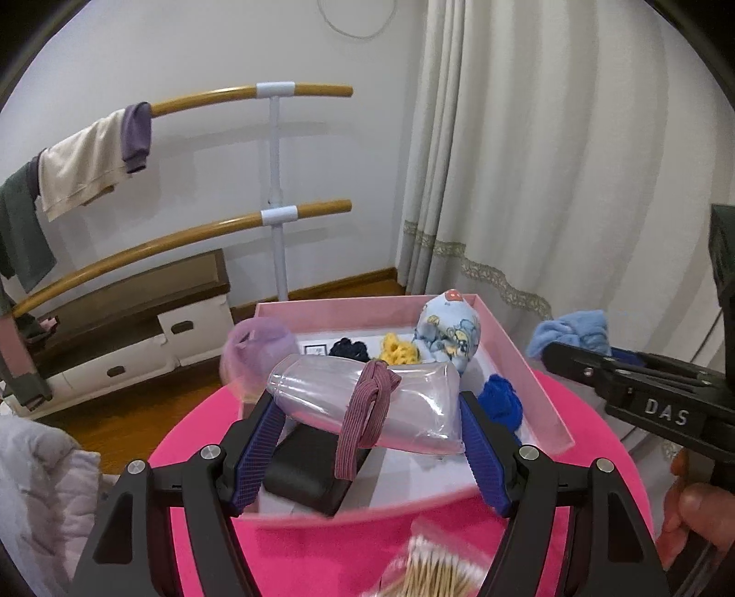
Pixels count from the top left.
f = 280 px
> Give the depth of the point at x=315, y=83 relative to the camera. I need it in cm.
72.5 cm.
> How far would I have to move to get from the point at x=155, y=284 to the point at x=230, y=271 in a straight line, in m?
0.409 m.
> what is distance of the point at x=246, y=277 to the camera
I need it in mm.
1351 mm.
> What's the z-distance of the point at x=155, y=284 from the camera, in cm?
93.1 cm.
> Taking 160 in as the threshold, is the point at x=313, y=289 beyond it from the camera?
No.
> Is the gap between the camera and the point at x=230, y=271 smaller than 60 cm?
No.
